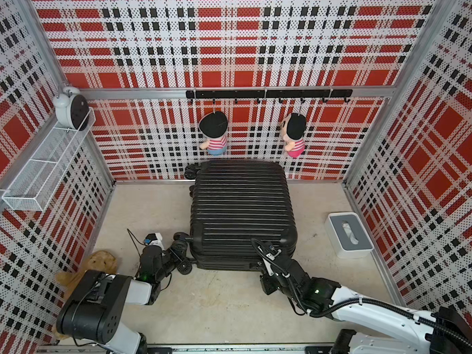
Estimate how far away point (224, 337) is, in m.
0.804
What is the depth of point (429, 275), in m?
0.804
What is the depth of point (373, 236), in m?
1.089
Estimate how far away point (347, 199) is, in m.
1.189
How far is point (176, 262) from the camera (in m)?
0.841
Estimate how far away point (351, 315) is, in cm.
53.0
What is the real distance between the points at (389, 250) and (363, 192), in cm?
29.5
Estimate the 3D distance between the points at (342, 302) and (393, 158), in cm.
70.1
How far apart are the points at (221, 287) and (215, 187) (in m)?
0.362
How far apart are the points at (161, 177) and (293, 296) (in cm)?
91.4
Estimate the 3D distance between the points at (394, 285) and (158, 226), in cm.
96.2
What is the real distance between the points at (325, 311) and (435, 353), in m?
0.198
